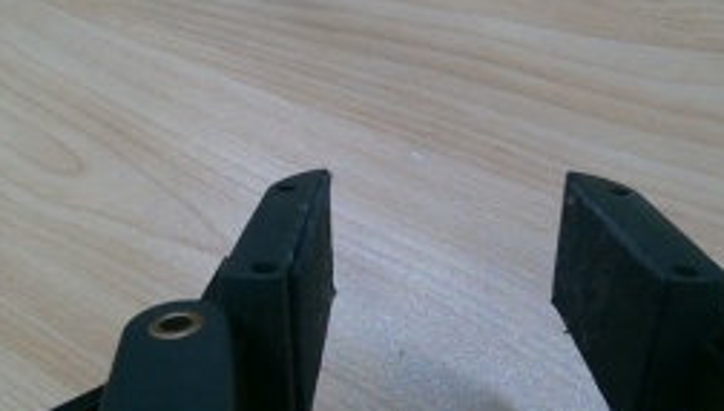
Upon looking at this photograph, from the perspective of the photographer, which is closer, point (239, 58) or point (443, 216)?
point (443, 216)

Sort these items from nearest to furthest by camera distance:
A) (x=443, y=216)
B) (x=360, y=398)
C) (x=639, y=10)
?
(x=360, y=398)
(x=443, y=216)
(x=639, y=10)

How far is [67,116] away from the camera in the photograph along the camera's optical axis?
0.18m

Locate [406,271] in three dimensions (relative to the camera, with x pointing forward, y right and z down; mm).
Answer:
(141, 10, 15)

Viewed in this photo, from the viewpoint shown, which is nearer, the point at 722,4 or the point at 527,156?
the point at 527,156

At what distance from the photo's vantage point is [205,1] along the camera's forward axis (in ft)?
0.68

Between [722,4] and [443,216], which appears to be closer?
[443,216]

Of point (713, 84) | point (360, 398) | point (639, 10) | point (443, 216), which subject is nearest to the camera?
point (360, 398)

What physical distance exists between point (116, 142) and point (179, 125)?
0.055 feet

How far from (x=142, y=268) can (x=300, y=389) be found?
0.08 meters

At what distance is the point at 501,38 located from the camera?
7.53 inches

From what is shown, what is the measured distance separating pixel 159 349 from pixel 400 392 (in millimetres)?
69

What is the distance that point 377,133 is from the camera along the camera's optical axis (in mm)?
168

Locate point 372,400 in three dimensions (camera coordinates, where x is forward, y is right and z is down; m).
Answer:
(0.124, 0.002, 0.039)

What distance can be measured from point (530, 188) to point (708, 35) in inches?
3.50

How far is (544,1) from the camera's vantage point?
202 mm

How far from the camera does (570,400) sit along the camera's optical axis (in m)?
0.12

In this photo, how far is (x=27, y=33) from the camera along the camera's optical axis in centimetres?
20.1

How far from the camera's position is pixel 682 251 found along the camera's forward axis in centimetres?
7.5

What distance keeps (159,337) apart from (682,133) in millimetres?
148

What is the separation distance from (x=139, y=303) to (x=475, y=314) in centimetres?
7.3

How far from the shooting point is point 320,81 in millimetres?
182

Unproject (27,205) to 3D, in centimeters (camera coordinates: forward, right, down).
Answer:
(15.8, -8.2, 0.0)
